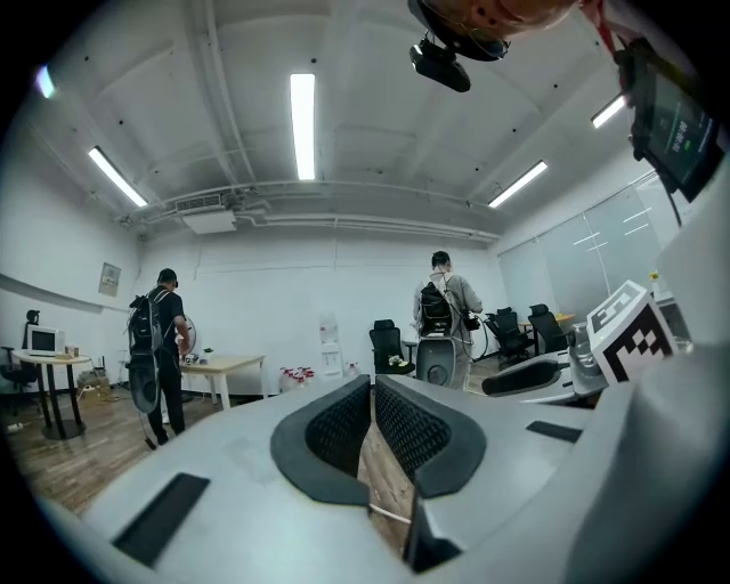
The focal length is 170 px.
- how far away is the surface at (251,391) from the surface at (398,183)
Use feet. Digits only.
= 14.8
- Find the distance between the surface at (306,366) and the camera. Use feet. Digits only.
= 8.1
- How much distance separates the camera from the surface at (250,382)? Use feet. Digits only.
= 7.3
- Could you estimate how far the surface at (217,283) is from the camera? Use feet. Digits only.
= 7.8
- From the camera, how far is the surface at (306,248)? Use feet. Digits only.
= 9.5
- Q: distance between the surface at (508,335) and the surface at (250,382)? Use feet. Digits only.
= 14.2
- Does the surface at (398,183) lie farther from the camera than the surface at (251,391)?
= yes
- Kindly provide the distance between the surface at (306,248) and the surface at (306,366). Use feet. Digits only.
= 6.5
